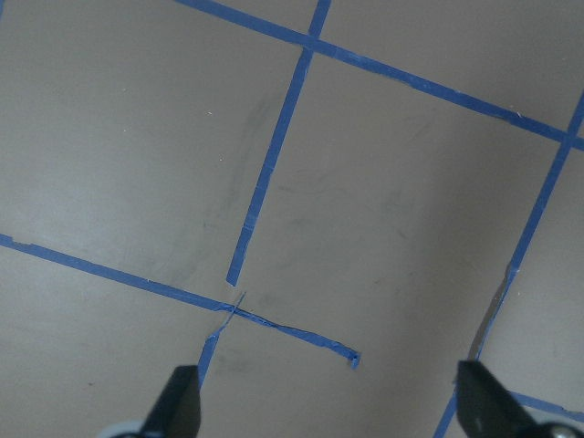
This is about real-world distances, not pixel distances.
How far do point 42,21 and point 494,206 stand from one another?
0.403 m

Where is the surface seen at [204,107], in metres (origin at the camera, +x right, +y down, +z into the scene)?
(-0.073, -0.093, 0.348)

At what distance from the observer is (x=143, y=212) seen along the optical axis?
1.189 feet

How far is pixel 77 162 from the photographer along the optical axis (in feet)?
1.159

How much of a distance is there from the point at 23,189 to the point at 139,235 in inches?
4.06

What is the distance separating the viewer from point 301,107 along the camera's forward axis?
1.149 ft

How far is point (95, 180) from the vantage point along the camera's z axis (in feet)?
1.170

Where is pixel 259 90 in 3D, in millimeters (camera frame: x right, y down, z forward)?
(-28, -107, 347)

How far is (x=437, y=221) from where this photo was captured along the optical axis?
1.218 ft

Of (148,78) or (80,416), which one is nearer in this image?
(148,78)

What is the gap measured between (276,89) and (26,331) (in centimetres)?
30.8

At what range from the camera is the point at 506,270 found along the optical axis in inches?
15.02

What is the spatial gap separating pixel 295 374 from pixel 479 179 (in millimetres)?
241

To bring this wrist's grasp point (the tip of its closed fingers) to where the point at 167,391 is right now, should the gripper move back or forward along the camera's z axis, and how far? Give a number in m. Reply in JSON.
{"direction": "back", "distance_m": 0.034}

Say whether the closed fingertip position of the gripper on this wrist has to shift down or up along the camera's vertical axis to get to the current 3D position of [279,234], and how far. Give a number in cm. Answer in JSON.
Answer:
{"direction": "up", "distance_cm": 4.6}

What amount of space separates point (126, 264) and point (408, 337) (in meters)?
0.262

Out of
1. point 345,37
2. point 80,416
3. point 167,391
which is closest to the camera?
point 167,391

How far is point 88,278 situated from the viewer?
372 millimetres

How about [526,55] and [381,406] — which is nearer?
[526,55]

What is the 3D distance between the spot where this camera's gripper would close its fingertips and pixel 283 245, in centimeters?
21.5

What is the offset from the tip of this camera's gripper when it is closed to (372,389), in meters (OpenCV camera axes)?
(0.063, 0.101, 0.239)

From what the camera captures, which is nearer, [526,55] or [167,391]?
[167,391]

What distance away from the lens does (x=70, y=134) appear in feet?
1.145

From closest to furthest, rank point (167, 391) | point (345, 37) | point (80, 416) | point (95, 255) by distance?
point (167, 391) < point (345, 37) < point (95, 255) < point (80, 416)

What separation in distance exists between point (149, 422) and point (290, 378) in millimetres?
301

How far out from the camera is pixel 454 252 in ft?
1.237

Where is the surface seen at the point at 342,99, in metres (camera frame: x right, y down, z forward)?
(0.041, -0.100, 0.350)
